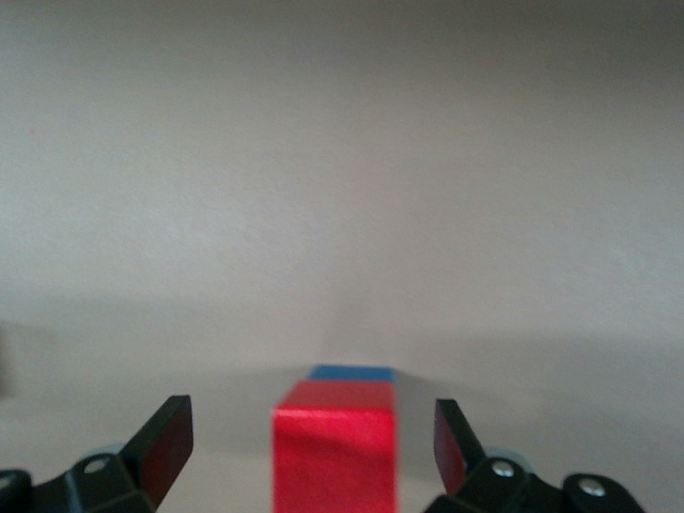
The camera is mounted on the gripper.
How far is the point at (171, 245) from me, looking through this camera? In inches, please. Leave out the unit.
10.9
Distance of the point at (556, 277) relative to the point at (104, 464)? In inches, please. Leave out the unit.
9.5
Give the depth of the point at (174, 354) relative to the camera. In inches, please. Leave out the unit.
10.7
please estimate depth for the point at (170, 367)
In inches, please. Leave out the unit.
10.7
camera to the point at (104, 464) distance pls
In inches, please. Leave out the unit.
4.2
Give me the depth of the point at (161, 98). In inches, please. Leave out the unit.
11.2
depth from camera for the point at (255, 438)
In inches, please. Leave out the unit.
10.3
How much is the distance from the point at (255, 438) to the point at (170, 367)? In inches, please. Leave out the unit.
2.9
